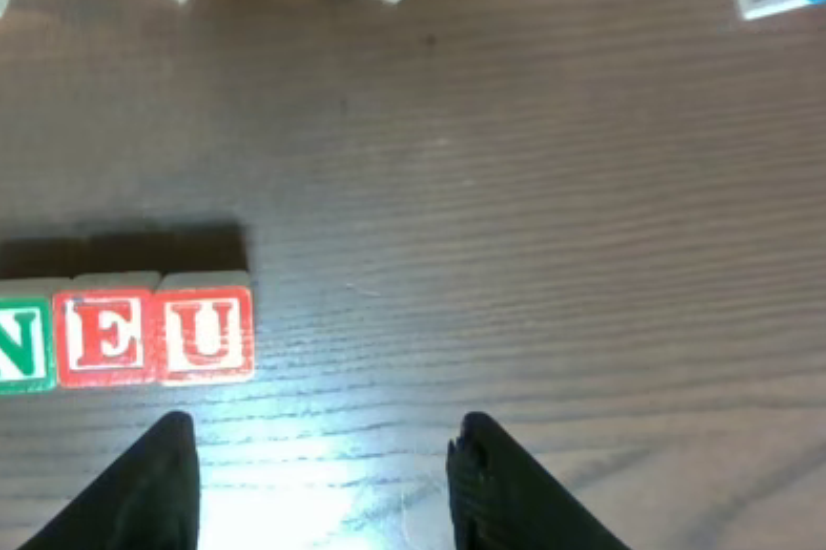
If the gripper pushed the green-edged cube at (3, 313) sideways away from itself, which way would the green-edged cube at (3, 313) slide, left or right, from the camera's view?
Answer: Left.
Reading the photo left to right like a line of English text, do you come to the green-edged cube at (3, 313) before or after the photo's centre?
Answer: Before.
